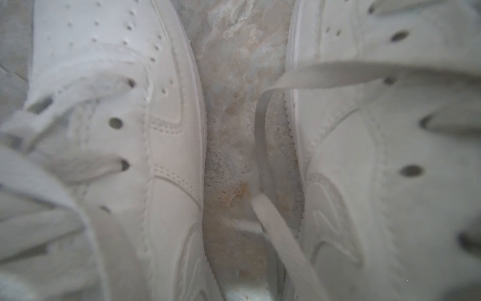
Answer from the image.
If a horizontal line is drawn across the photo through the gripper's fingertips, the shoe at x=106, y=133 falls above it.
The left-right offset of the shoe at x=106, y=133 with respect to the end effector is 2 in to the left.
